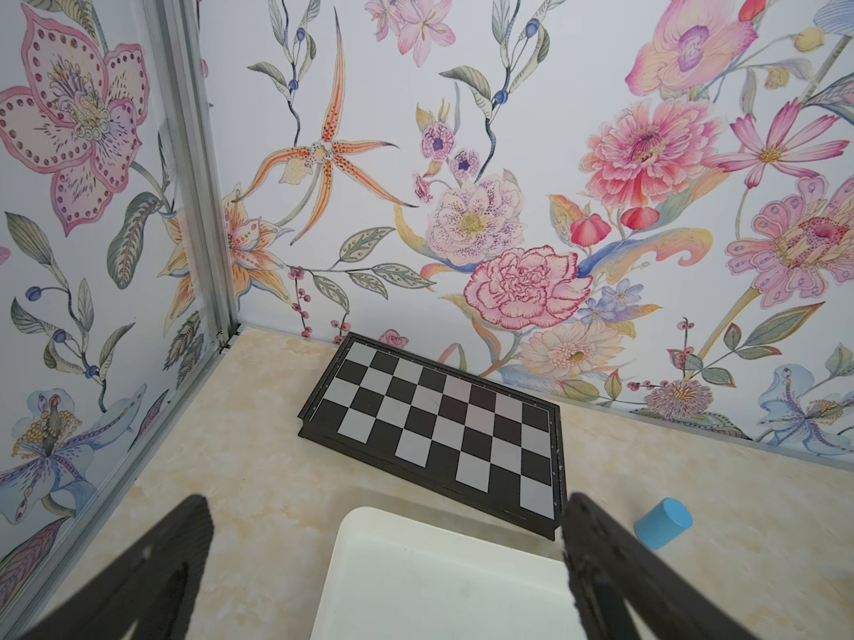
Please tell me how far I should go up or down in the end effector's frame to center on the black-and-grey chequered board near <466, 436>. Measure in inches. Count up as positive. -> -9.2
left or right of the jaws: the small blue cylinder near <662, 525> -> right
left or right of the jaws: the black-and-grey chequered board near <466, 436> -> right
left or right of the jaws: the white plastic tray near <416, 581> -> right
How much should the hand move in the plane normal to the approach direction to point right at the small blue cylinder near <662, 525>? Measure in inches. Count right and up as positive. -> [11.6, -10.9]
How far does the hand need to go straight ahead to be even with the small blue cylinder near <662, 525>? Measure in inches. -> 7.3
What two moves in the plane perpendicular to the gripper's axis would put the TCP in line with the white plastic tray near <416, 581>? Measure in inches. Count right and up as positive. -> [1.1, -11.3]
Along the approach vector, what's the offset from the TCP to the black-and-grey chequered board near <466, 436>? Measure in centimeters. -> 26.3
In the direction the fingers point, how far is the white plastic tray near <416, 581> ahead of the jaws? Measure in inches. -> 5.4
